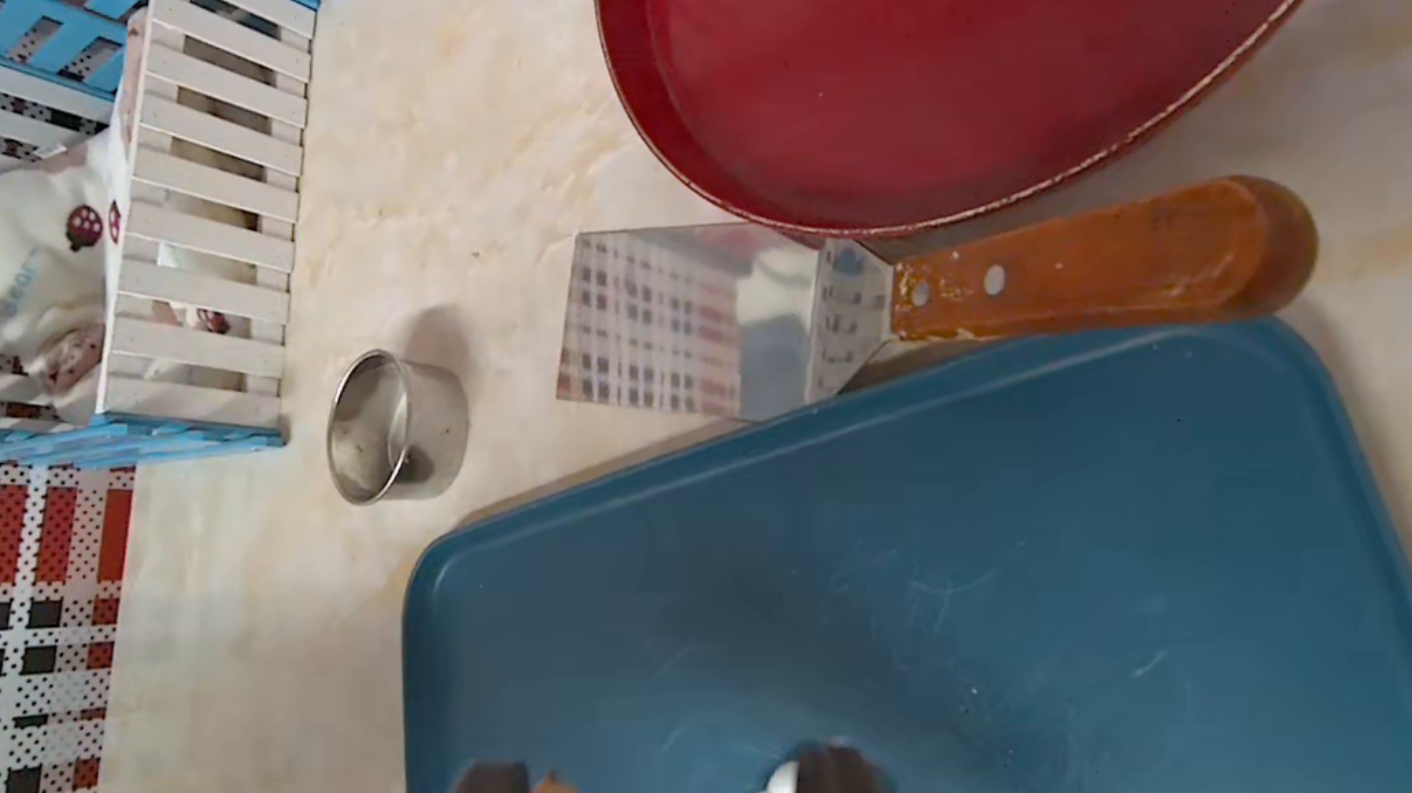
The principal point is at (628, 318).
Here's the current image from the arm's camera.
where is the metal scraper relative to the camera? answer as x, y, z in mm, using x right, y down, z forward.
Answer:
(29, 6, 363)
Provide the 3D position vector of the wooden handle in the camera's frame, axes x right, y down, z forward, in mm.
Answer:
(105, -9, 173)
